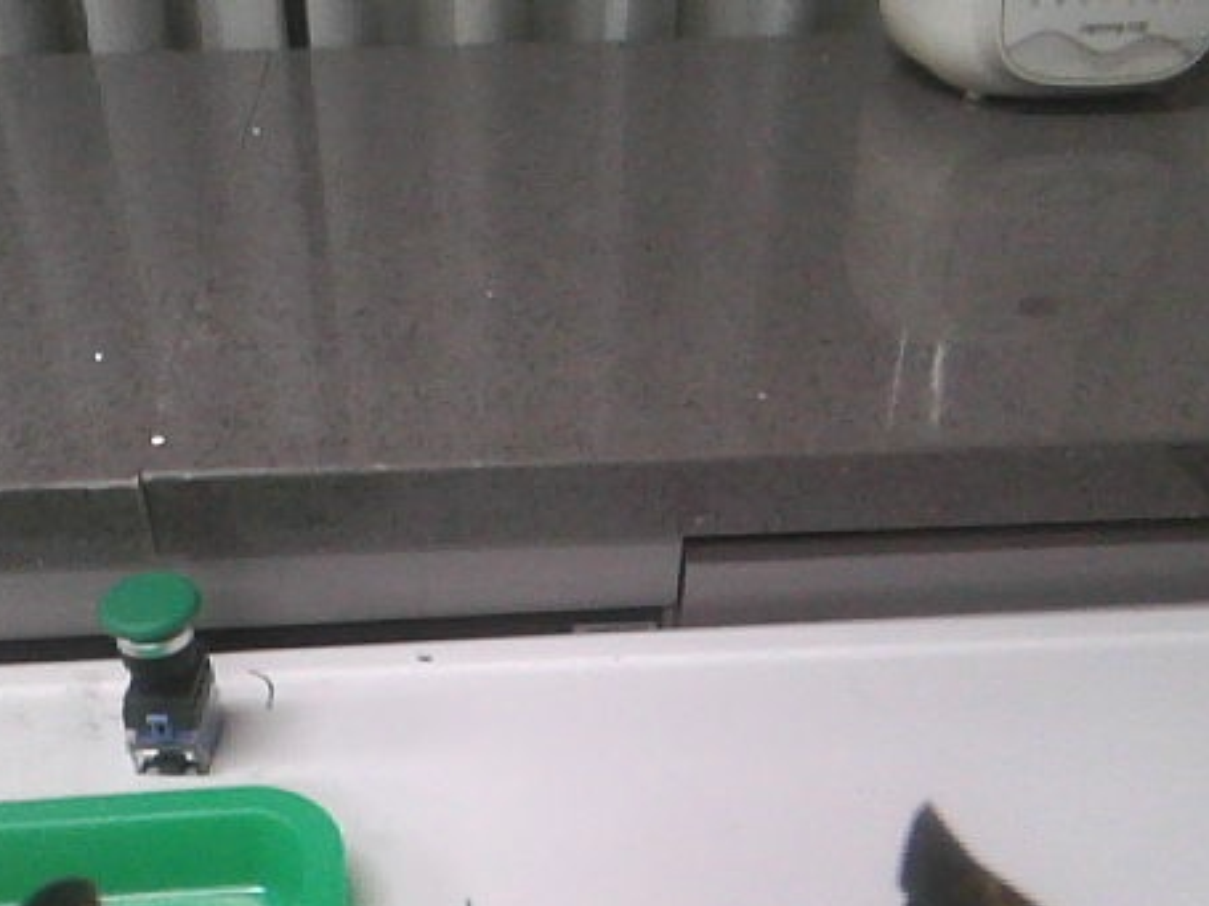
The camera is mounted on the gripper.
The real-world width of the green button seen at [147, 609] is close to 38 mm.
